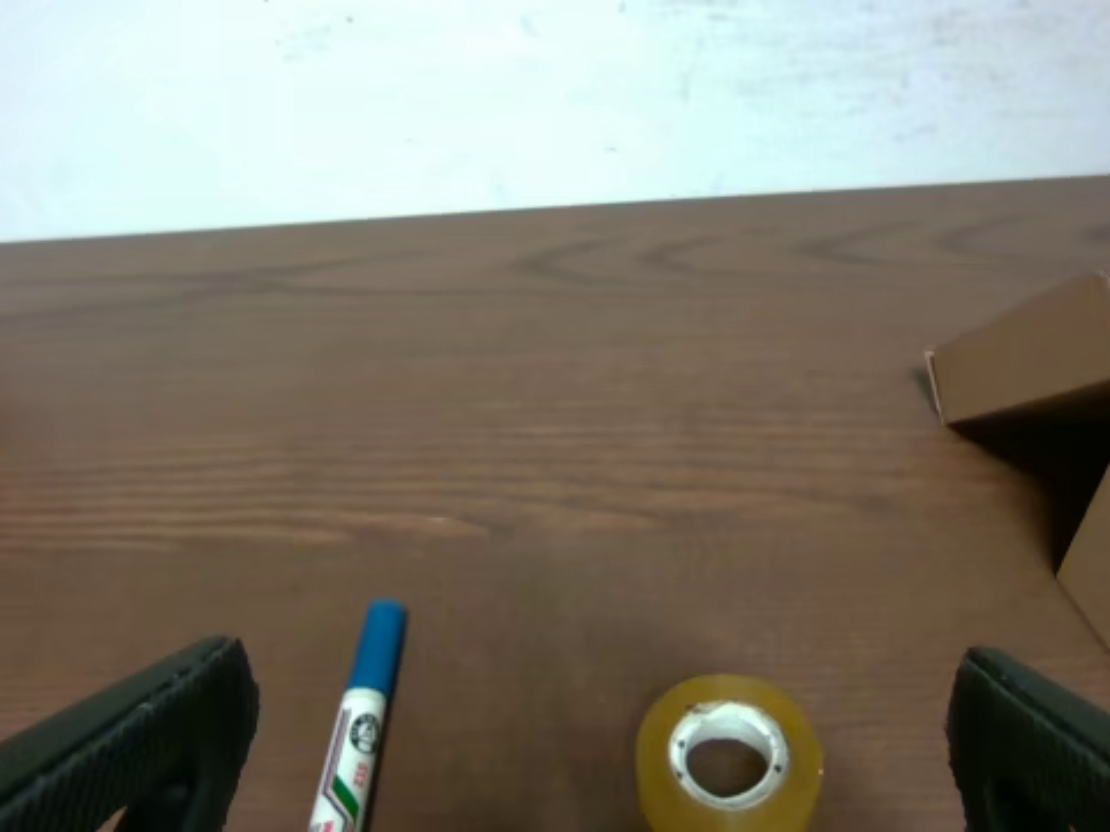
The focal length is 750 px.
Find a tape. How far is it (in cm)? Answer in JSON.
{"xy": [741, 708], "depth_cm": 23.8}
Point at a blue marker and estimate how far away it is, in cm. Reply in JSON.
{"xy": [354, 738], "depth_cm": 24.1}
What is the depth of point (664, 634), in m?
0.284
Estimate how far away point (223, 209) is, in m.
0.599
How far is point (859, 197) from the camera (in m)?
0.583
